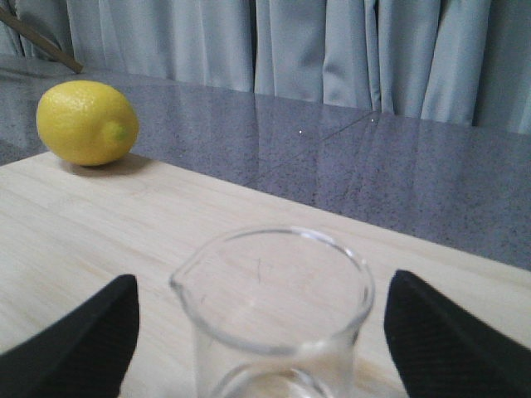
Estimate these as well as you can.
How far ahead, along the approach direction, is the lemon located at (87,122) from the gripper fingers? 18.6 cm
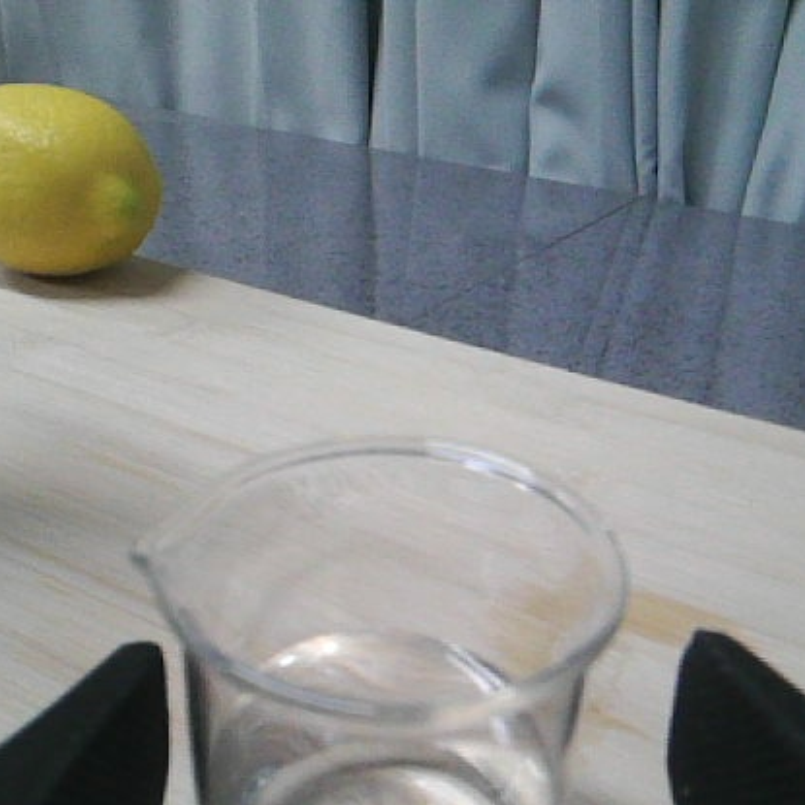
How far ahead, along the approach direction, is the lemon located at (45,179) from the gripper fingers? 21.5 cm
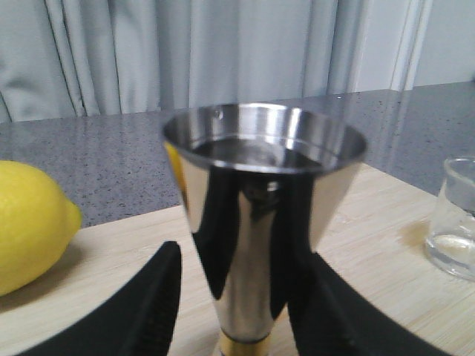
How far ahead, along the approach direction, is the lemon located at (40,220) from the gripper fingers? 5.5 cm
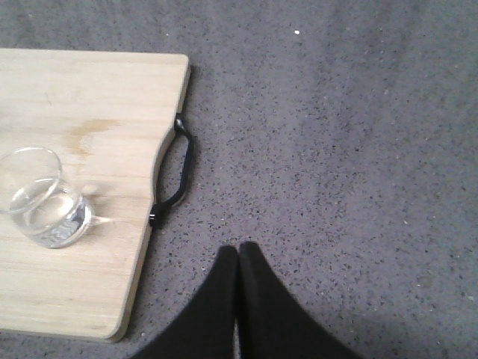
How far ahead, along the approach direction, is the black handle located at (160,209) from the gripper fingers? 15.6 cm
